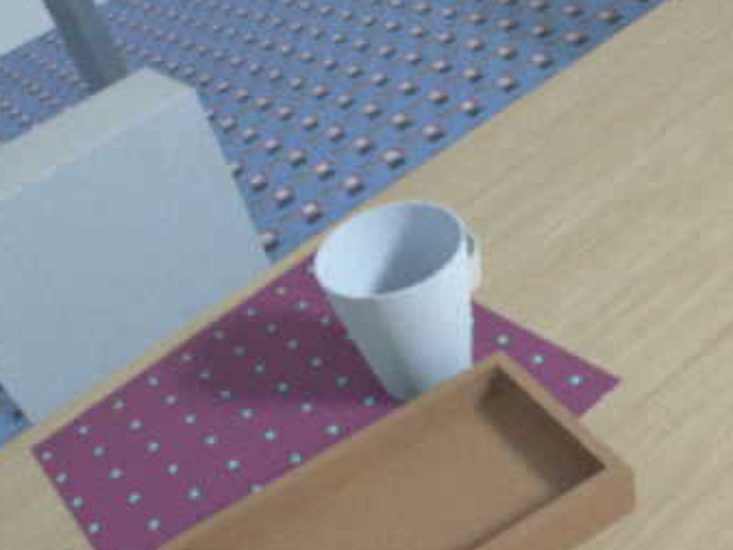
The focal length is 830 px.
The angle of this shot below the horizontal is 36 degrees.
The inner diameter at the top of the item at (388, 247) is 90 millimeters.
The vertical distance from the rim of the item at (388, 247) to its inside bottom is 99 millimeters.
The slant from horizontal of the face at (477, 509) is 0 degrees.
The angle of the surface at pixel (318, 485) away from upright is 2 degrees.
